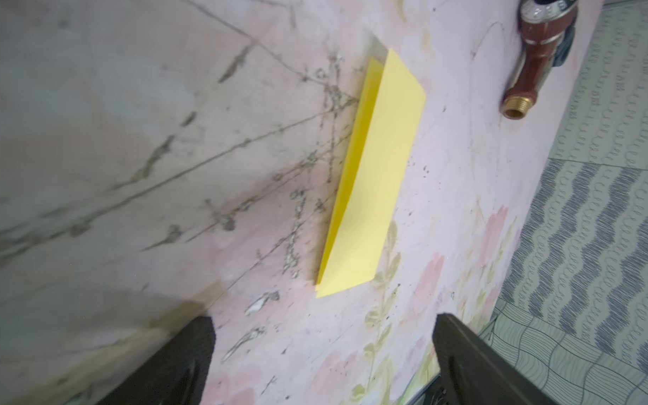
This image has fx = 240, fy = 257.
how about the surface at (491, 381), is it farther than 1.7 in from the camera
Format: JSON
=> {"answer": true}
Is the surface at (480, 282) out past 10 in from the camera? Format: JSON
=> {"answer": true}
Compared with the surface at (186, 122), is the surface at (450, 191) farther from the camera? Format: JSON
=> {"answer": true}
